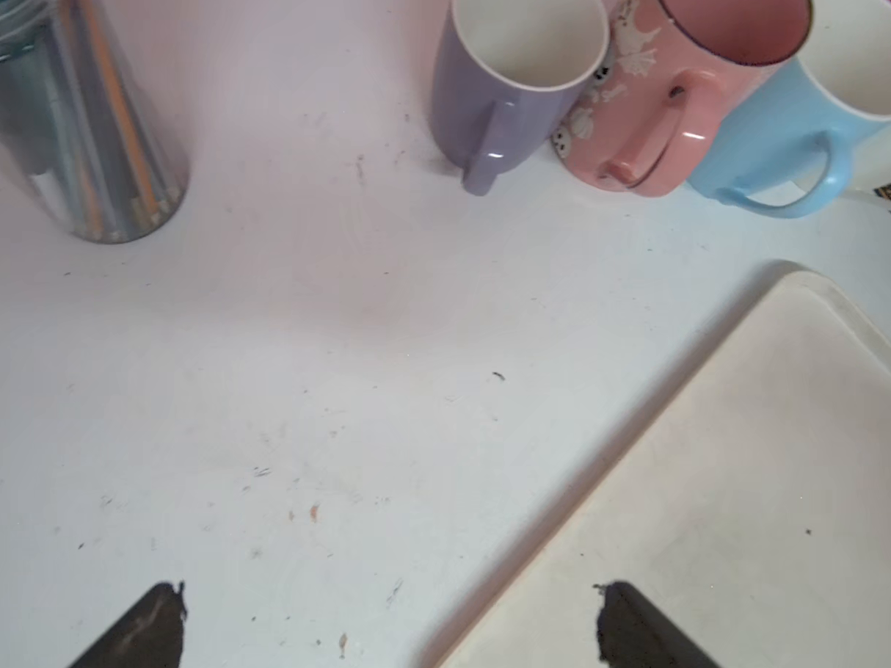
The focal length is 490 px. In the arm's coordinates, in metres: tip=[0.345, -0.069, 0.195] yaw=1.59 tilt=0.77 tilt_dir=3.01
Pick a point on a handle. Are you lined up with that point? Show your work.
Handle: at (647, 175)
Where the gripper would land if lowered vertically: (336, 538)
Error right in the image: about 0.148 m
Error up in the image: about 0.165 m
Image right, in the arm's axes = (cos(yaw), sin(yaw)) = (cos(1.59), sin(1.59)) = (-0.019, 1.000)
Image up, in the arm's axes = (-sin(yaw), cos(yaw)) = (-1.000, -0.019)
Move = error right * image right + error up * image up = 0.148 * (-0.019, 1.000) + 0.165 * (-1.000, -0.019) = (-0.168, 0.145) m
Goal = tip + move = (0.345, -0.069) + (-0.168, 0.145) = (0.177, 0.076) m
Length of the move = sqrt((-0.168)^2 + 0.145^2) = 0.222 m
Lined up (within 0.02 m)? 0.222 >= 0.02, so no
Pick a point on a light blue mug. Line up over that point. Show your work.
Light blue mug: at (799, 111)
Where the gripper would land if lowered vertically: (336, 538)
Error right in the image: about 0.234 m
Error up in the image: about 0.201 m
Image right, in the arm's axes = (cos(yaw), sin(yaw)) = (cos(1.59), sin(1.59)) = (-0.019, 1.000)
Image up, in the arm's axes = (-sin(yaw), cos(yaw)) = (-1.000, -0.019)
Move = error right * image right + error up * image up = 0.234 * (-0.019, 1.000) + 0.201 * (-1.000, -0.019) = (-0.205, 0.230) m
Goal = tip + move = (0.345, -0.069) + (-0.205, 0.230) = (0.140, 0.161) m
Length of the move = sqrt((-0.205)^2 + 0.230^2) = 0.308 m
Lined up before the move (within 0.02 m)? 0.308 >= 0.02, so no
